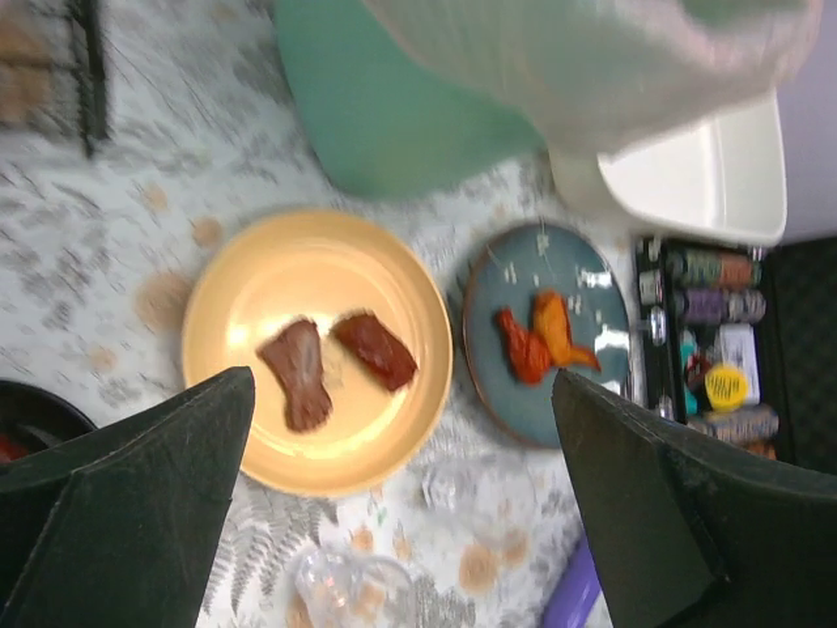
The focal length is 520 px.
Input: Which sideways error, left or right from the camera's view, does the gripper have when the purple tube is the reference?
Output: Left.
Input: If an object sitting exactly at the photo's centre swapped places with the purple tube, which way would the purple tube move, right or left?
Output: Left.
